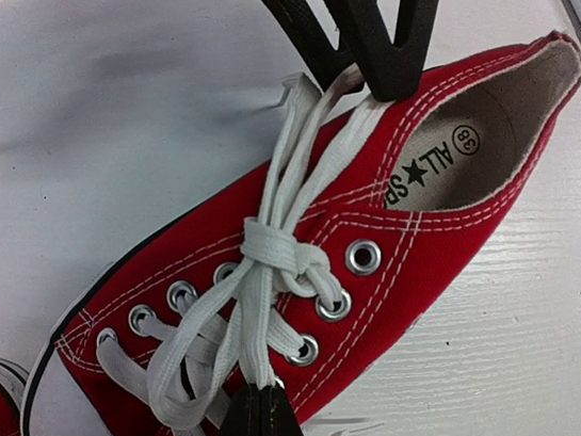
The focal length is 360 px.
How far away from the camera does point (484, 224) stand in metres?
0.092

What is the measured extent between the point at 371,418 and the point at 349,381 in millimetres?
58

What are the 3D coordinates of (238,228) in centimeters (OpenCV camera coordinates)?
(-1.5, 0.3, 10.2)

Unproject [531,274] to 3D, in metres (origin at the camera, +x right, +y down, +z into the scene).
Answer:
(0.115, 0.027, 0.146)

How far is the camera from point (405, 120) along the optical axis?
9.6 cm

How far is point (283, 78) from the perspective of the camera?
0.534 feet

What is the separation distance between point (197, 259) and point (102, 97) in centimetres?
11.8

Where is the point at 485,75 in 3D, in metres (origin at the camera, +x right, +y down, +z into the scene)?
(0.061, -0.043, 0.095)

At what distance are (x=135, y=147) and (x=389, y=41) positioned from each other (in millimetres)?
124

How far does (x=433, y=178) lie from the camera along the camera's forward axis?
0.438 ft

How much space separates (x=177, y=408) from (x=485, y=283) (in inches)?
5.29

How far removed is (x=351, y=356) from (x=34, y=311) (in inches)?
5.93

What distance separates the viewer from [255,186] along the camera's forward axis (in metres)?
0.107

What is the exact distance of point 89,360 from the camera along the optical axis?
10.0cm

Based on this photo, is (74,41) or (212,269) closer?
(212,269)

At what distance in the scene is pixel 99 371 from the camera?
0.322 feet

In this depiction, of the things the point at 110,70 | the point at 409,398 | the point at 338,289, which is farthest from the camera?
the point at 110,70

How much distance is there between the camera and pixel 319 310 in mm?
95

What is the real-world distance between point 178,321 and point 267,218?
4.0 centimetres

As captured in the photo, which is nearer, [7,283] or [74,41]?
[7,283]

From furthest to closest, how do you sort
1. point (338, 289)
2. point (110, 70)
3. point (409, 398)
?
point (110, 70) > point (409, 398) > point (338, 289)

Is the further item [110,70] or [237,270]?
[110,70]

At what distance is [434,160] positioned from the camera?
13.5cm
